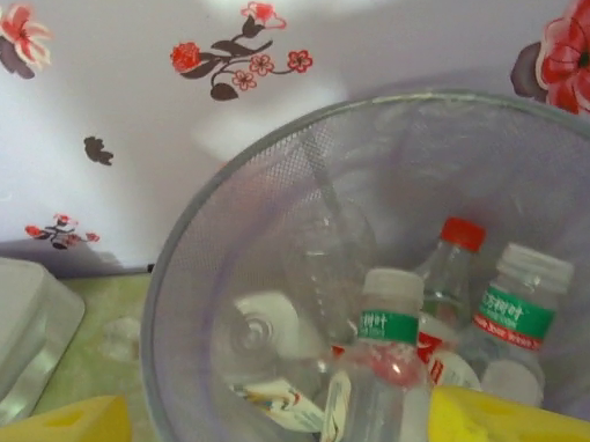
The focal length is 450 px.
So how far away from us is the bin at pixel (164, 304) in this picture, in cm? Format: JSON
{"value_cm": 25.9}

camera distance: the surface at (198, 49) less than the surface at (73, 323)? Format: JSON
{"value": true}

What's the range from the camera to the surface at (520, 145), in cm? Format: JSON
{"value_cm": 27.0}

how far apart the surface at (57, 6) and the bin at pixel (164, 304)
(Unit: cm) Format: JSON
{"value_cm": 27.5}

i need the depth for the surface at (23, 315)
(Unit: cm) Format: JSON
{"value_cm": 54.7}

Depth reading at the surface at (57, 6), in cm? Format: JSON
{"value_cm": 36.1}

